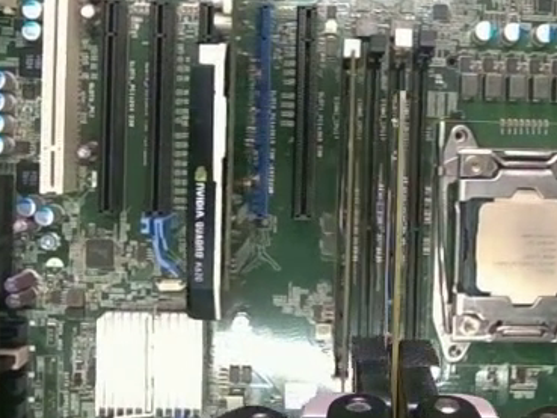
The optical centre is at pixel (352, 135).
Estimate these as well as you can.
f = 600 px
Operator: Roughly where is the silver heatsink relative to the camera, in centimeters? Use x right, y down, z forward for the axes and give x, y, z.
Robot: -8.6, 9.4, 24.7
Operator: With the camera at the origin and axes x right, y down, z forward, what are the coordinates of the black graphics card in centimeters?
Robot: -4.5, 1.2, 18.8
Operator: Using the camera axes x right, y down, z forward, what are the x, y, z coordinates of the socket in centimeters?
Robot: 7.4, 4.8, 25.6
